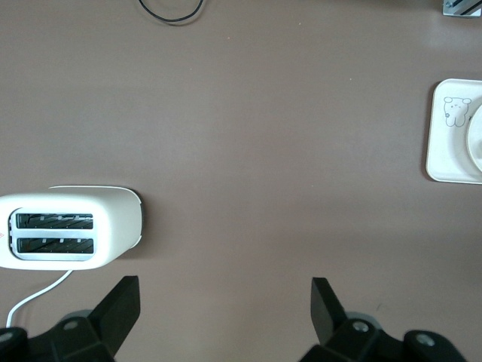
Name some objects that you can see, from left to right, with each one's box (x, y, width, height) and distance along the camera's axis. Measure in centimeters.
1. white toaster: [0, 186, 142, 84]; 52.1 cm
2. white tray: [426, 79, 56, 105]; 62.8 cm

